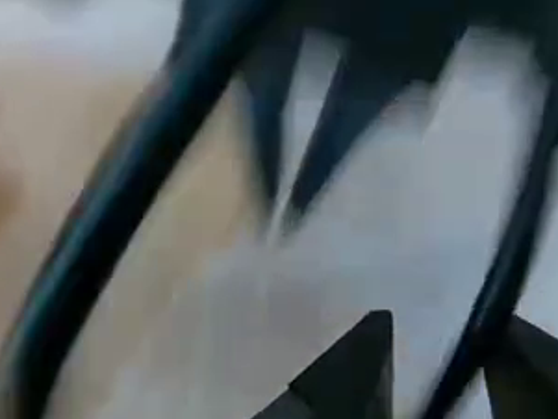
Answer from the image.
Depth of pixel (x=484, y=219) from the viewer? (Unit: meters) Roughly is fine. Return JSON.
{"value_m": 0.28}

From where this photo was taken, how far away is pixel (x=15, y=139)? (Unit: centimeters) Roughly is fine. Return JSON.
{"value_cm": 31}

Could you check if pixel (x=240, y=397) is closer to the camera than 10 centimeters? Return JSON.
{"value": false}

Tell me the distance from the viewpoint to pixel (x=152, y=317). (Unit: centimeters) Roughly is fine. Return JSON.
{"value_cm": 25}

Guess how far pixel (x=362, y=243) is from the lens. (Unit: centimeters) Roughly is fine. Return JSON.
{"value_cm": 27}

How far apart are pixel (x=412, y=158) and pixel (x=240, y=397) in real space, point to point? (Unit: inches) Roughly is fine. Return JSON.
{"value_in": 6}

